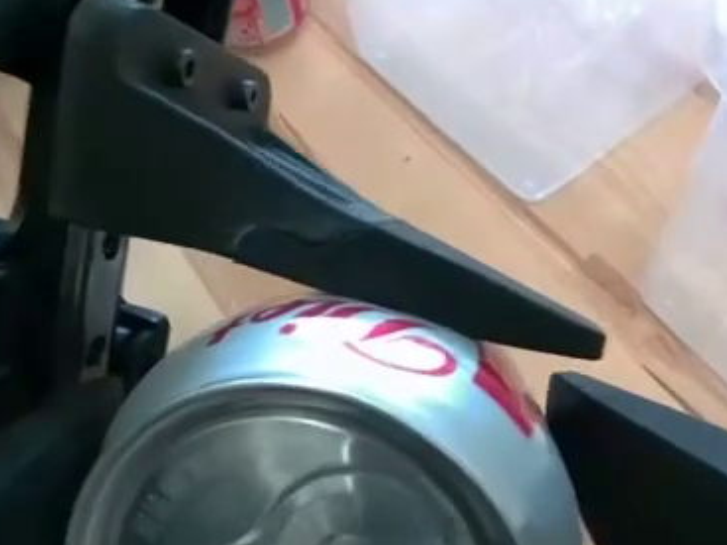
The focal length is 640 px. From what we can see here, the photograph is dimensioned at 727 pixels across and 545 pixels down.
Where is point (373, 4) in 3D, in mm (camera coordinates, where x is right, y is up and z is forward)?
(4, 156, 385)

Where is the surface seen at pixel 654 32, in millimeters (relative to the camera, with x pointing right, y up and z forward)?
(149, 123, 356)

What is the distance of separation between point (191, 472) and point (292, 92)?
310 millimetres

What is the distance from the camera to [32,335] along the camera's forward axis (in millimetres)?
107

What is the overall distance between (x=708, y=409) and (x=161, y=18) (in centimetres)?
25.5

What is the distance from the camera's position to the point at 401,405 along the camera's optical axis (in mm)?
75

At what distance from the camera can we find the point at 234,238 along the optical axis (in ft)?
0.310

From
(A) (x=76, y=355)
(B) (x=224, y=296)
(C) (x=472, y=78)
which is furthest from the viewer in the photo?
(C) (x=472, y=78)

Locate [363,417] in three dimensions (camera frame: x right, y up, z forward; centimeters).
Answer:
(0.0, -1.7, 7.5)

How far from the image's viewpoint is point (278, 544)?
0.075 metres

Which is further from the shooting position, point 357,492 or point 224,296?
point 224,296

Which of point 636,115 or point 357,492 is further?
point 636,115

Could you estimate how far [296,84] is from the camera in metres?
0.362

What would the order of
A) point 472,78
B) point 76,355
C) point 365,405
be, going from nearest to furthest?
point 365,405 < point 76,355 < point 472,78

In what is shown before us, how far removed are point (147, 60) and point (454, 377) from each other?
6.4 cm

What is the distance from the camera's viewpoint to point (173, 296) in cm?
30.8

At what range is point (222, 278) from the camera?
1.017 ft

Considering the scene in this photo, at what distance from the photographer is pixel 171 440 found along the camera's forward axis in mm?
76

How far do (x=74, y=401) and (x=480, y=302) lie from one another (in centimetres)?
6.0

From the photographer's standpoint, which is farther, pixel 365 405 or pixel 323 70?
pixel 323 70

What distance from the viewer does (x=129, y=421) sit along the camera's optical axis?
7.9 centimetres

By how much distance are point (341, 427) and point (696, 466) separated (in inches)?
1.62

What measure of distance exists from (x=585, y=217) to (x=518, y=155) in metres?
0.045
